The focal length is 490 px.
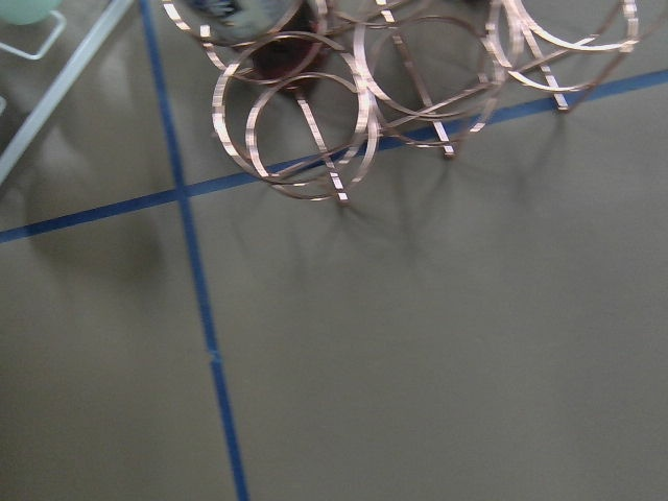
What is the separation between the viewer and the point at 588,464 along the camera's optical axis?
34.9 cm

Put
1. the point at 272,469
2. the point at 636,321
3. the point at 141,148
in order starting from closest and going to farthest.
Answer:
1. the point at 636,321
2. the point at 272,469
3. the point at 141,148

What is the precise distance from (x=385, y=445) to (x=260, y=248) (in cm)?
18.1

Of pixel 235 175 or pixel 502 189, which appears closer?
pixel 502 189

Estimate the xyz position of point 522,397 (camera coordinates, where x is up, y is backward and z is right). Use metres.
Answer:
(-0.106, -0.358, 0.138)

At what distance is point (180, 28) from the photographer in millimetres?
408

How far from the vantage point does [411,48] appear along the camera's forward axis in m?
0.379

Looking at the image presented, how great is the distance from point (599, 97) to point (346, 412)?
30.4 cm

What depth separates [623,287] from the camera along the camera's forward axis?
350 mm

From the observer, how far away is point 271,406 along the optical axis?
0.386 meters

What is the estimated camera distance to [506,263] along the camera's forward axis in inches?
14.29

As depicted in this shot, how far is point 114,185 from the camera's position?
1.354 feet

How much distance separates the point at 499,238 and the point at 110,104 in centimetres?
34.1

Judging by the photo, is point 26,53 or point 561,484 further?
point 26,53

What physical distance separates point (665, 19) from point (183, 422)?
0.481m

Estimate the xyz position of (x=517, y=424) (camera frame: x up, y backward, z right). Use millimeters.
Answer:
(-126, -358, 135)

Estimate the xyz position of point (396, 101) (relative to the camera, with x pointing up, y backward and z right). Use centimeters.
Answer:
(11.8, -37.9, 4.8)

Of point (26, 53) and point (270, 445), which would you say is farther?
point (26, 53)

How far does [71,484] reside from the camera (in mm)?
409

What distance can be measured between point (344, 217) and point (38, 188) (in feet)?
0.893

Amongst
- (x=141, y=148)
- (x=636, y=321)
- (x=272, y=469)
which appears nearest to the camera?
(x=636, y=321)

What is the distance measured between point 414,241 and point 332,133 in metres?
0.108

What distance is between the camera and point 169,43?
16.14 inches
